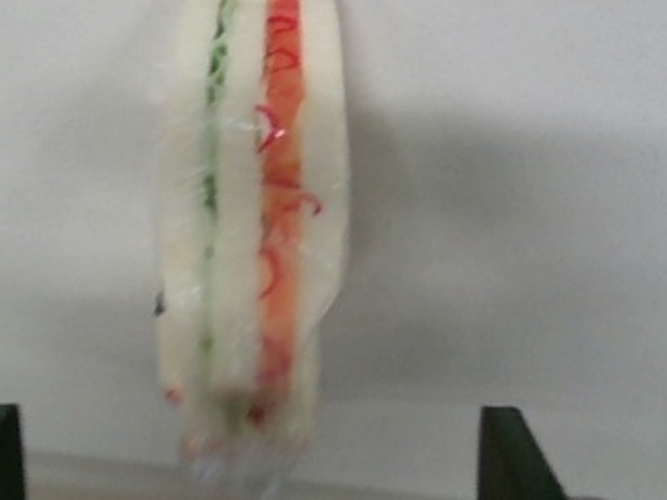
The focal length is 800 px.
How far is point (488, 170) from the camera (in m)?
0.282
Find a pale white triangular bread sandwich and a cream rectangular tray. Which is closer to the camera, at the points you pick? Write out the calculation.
Pale white triangular bread sandwich: pixel (252, 217), depth ≈ 19.9 cm
Cream rectangular tray: pixel (641, 71), depth ≈ 27.4 cm
Depths: 19.9 < 27.4
Closer to the camera: pale white triangular bread sandwich
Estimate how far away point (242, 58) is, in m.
0.213
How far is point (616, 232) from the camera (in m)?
0.289
